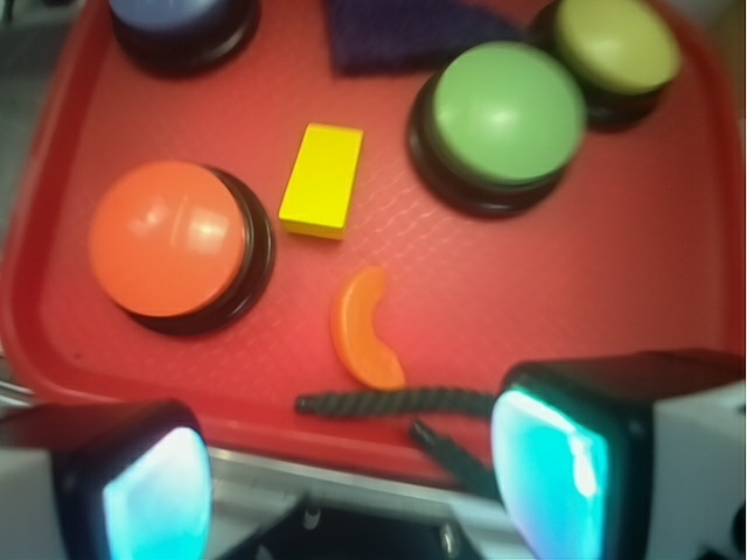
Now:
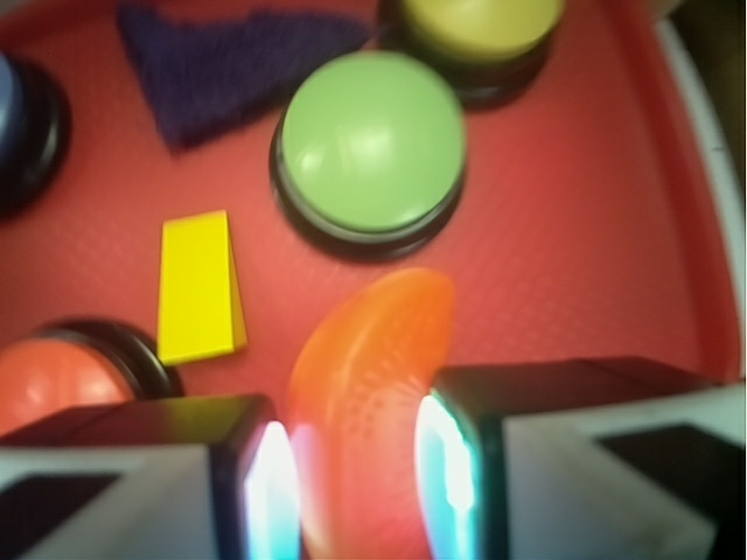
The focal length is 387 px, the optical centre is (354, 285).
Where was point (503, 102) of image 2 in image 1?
[611, 129]
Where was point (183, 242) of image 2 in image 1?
[321, 142]
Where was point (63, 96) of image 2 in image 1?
[260, 0]
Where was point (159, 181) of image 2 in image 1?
[315, 91]
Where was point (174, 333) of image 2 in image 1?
[295, 200]
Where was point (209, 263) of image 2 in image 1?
[339, 162]
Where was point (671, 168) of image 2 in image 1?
[731, 232]
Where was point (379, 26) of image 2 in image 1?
[533, 34]
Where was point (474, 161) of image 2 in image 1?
[573, 166]
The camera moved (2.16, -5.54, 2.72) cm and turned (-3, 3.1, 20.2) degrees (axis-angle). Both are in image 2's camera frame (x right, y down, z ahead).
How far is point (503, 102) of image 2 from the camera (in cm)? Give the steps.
In image 1: (611, 129)
Lens distortion: too large to triangulate
Estimated depth ≈ 19.1 cm
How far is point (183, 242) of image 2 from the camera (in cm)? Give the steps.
In image 1: (321, 142)
Lens distortion: small
Corrected for the turn = (321, 142) rotated by (3, -3.1, -20.2) degrees = (247, 142)
Shift in y = 142 - 242 = -100 px
Pixels from centre = 142 - 285 = -143 px
Depth = (focal length * move down - pixels from centre * move ahead) / shift = (387 * (-5.54) - (-143) * 2.72) / (-100) = (-2143.98 - (-388.96)) / (-100) = -1755.02 / (-100) = 17.6 cm
